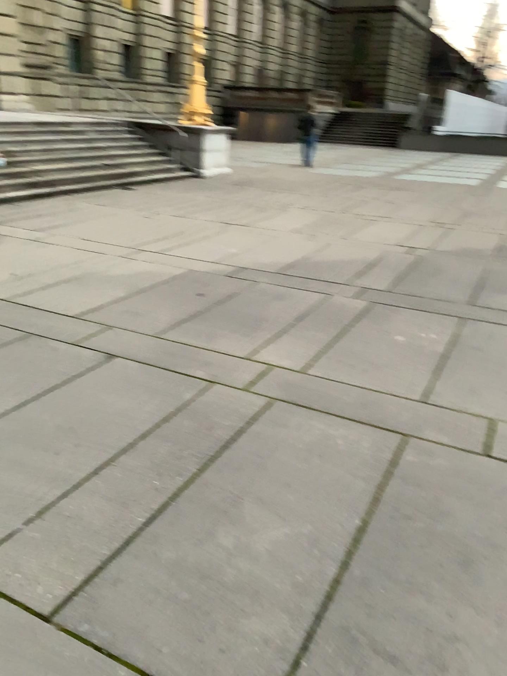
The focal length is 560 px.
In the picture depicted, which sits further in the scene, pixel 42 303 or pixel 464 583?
pixel 42 303

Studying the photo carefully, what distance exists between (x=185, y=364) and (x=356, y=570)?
1834mm

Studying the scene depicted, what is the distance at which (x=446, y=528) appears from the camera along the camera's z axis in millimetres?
2199

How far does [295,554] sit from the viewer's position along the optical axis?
2.03 m

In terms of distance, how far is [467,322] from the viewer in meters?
4.45

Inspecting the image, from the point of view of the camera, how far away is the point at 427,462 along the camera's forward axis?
2619 millimetres

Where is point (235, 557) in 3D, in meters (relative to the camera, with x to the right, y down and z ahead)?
(-0.06, 0.81, 2.01)

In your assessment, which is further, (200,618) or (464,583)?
(464,583)

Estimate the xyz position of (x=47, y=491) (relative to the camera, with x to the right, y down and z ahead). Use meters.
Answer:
(-0.84, 0.66, 2.30)

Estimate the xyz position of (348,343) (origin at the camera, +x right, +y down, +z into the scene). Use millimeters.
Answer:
(676, 89, 3938)

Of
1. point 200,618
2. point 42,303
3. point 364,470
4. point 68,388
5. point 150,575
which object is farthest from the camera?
point 42,303

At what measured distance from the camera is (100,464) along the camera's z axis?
248cm

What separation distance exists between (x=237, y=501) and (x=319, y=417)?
2.73 ft

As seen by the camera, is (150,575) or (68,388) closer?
(150,575)

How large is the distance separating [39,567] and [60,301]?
290 cm

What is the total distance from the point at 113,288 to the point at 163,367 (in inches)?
65.3

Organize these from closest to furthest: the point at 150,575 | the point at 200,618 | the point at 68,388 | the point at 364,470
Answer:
the point at 200,618, the point at 150,575, the point at 364,470, the point at 68,388

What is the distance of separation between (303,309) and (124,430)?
7.17ft

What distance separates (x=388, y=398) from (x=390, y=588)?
1419 millimetres

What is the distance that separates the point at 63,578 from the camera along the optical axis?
1.87 m

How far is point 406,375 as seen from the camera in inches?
138

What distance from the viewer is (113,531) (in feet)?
6.88

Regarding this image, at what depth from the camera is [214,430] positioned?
9.20ft
